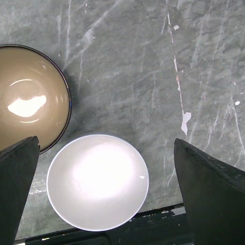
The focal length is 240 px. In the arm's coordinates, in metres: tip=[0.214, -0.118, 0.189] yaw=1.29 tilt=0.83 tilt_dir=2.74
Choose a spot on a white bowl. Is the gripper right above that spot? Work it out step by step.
White bowl: pixel (97, 182)
Spot straight below the gripper: (94, 120)
Error right in the image: about 0.004 m
Error up in the image: about -0.084 m
Image right, in the arm's axes = (cos(yaw), sin(yaw)) = (cos(1.29), sin(1.29)) = (0.277, 0.961)
Image up, in the arm's axes = (-sin(yaw), cos(yaw)) = (-0.961, 0.277)
Move = error right * image right + error up * image up = 0.004 * (0.277, 0.961) + (-0.084) * (-0.961, 0.277) = (0.082, -0.019) m
New position = tip + move = (0.214, -0.118) + (0.082, -0.019) = (0.296, -0.137) m
Length of the move = sqrt(0.082^2 + (-0.019)^2) = 0.084 m
Lined up (within 0.02 m)? 0.084 >= 0.02, so no
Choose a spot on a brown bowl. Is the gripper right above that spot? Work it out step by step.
Brown bowl: pixel (13, 98)
Spot straight below the gripper: (94, 120)
Error right in the image: about -0.103 m
Error up in the image: about 0.030 m
Image right, in the arm's axes = (cos(yaw), sin(yaw)) = (cos(1.29), sin(1.29)) = (0.277, 0.961)
Image up, in the arm's axes = (-sin(yaw), cos(yaw)) = (-0.961, 0.277)
Move = error right * image right + error up * image up = -0.103 * (0.277, 0.961) + 0.030 * (-0.961, 0.277) = (-0.057, -0.091) m
New position = tip + move = (0.214, -0.118) + (-0.057, -0.091) = (0.157, -0.209) m
Length of the move = sqrt((-0.057)^2 + (-0.091)^2) = 0.107 m
Lined up (within 0.02 m)? 0.107 >= 0.02, so no
